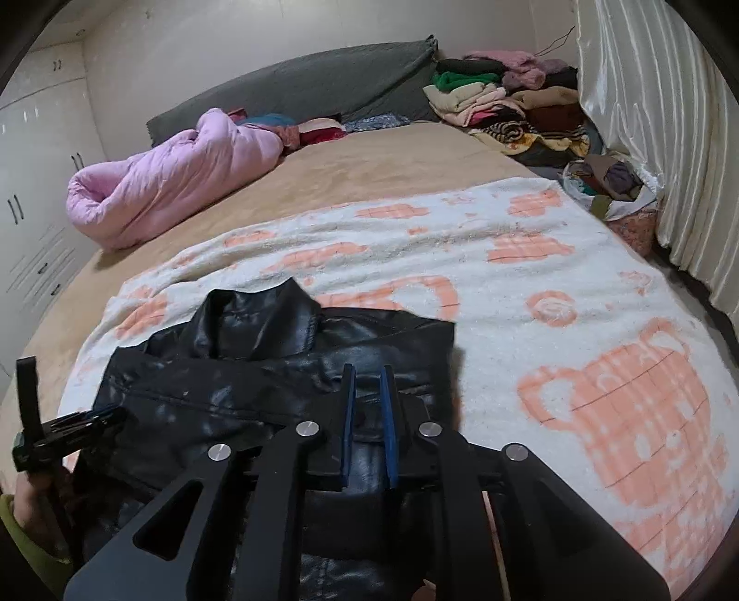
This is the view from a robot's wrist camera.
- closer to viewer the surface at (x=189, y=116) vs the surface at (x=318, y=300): surface at (x=318, y=300)
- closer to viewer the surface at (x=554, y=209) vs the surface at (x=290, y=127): surface at (x=554, y=209)
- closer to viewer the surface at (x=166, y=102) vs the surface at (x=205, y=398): surface at (x=205, y=398)
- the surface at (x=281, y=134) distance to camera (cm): 114
